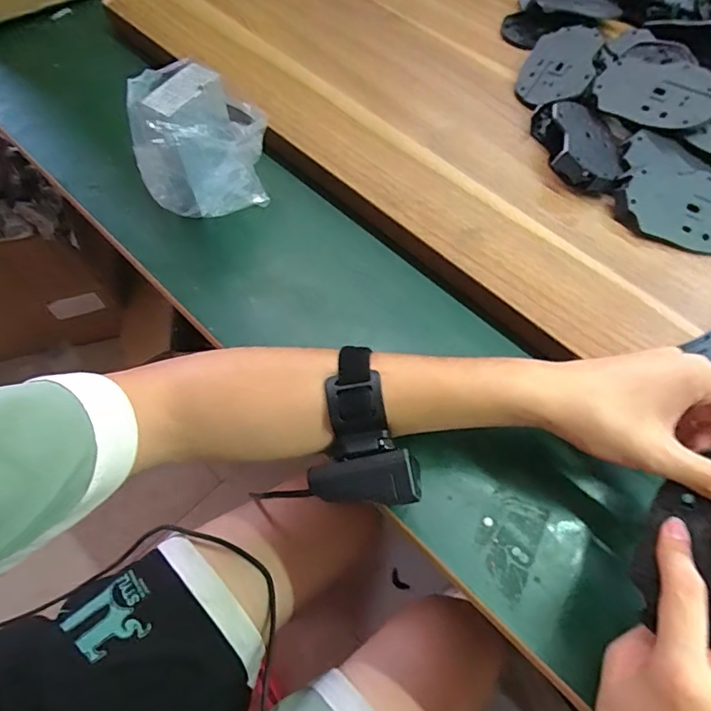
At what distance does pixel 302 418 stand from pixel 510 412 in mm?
130

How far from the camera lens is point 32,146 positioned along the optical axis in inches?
19.07

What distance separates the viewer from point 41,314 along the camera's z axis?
3.353 ft

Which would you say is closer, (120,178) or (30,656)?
(30,656)

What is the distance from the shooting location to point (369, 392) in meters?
0.310

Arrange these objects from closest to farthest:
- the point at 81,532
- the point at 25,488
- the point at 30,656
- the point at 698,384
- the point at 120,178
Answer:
the point at 25,488 → the point at 698,384 → the point at 30,656 → the point at 120,178 → the point at 81,532

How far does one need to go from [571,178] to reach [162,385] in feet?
1.281

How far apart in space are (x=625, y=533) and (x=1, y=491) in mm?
389

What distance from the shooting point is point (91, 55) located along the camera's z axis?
1.752ft

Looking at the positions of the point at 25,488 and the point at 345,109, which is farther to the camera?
the point at 345,109

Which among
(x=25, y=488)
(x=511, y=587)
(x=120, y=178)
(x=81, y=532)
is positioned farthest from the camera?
(x=81, y=532)

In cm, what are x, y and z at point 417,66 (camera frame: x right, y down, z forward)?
(6.7, -31.1, 53.8)

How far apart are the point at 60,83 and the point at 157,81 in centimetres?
27.6

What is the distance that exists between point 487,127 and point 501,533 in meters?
0.391

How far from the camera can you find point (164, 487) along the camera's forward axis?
108.5 centimetres

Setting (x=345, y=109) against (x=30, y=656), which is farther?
(x=345, y=109)

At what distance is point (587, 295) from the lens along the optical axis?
40.9 centimetres

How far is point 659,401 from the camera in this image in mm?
293

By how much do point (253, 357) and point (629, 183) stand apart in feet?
1.214

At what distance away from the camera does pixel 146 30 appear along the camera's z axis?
0.509 metres

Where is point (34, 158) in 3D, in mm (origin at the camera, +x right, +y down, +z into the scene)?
(-311, -191, 485)

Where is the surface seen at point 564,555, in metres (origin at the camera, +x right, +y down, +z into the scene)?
(0.142, 0.135, 0.339)

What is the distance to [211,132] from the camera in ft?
1.232
